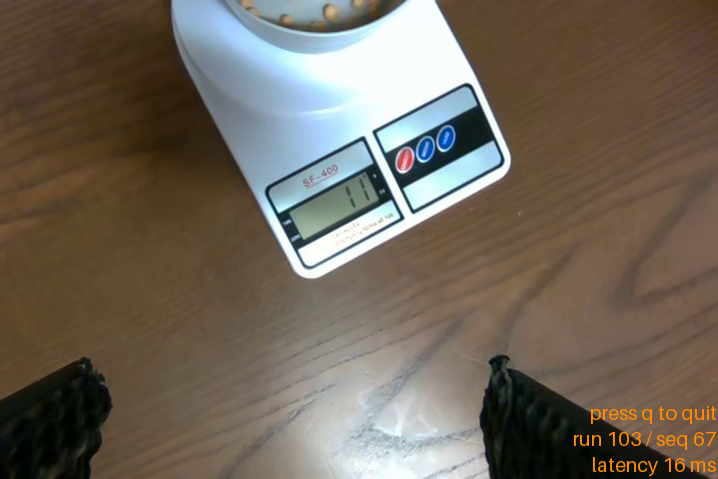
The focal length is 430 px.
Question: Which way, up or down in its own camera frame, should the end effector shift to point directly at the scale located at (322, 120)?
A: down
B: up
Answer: B

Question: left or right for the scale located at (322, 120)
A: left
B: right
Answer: B

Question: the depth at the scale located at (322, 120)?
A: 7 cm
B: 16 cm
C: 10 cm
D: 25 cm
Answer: D

